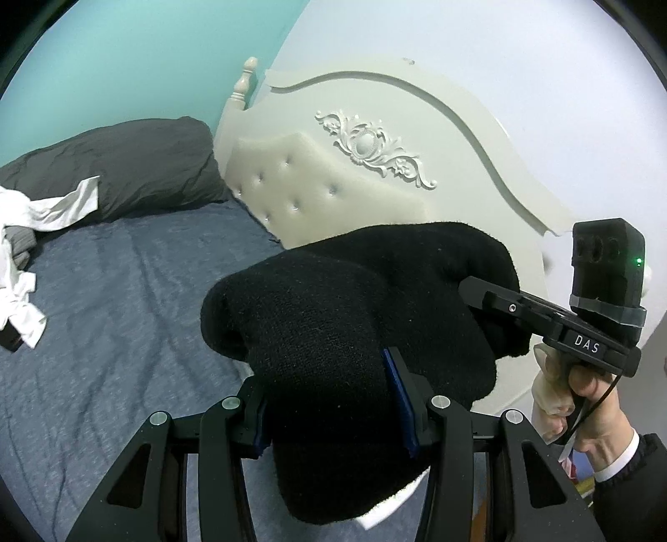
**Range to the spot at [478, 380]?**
5.1 inches.

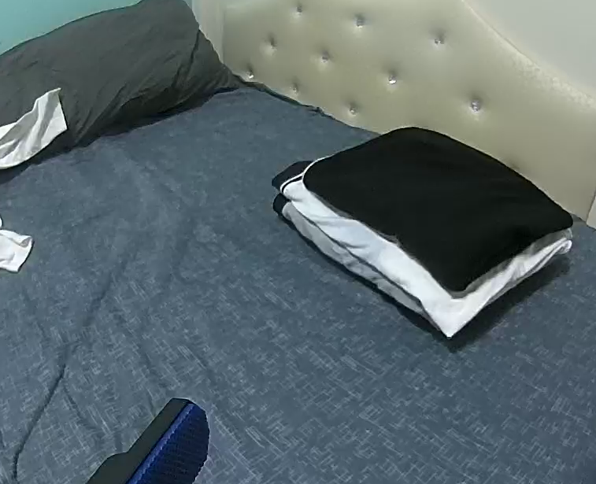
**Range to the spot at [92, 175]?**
37.1 inches.

